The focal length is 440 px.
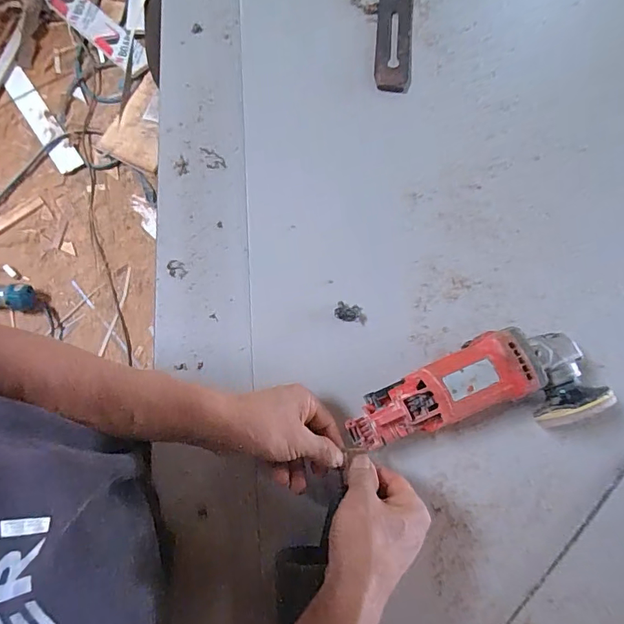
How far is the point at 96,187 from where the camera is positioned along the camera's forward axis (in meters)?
1.449

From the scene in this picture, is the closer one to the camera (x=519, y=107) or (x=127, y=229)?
(x=519, y=107)

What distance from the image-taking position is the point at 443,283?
51.1 centimetres

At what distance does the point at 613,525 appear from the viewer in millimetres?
451

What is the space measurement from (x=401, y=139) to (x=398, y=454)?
365mm

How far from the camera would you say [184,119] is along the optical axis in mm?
579

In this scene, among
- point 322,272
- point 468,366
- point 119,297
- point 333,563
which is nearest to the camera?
point 333,563

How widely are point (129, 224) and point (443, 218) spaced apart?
1.182m

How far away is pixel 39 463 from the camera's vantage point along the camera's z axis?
0.259m

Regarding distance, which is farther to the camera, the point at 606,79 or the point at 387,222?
the point at 606,79

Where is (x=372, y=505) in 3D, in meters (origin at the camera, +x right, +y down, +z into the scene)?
(0.048, 0.156, 0.352)

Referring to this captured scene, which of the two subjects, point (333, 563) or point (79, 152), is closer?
point (333, 563)

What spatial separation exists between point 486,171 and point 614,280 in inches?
7.62

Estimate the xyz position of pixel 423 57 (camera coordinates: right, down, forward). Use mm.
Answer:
(139, -318, 588)

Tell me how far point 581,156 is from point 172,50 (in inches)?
21.48

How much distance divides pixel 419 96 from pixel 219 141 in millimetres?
256

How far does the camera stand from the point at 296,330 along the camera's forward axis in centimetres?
49.6

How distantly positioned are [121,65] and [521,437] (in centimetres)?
169.4

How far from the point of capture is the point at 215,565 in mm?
430

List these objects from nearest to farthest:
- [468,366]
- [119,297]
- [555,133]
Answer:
[468,366] < [555,133] < [119,297]

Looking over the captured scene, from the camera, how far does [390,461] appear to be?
442 mm

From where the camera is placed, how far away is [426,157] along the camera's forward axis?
550 mm

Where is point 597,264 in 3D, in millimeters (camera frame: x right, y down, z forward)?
(330, -53, 538)
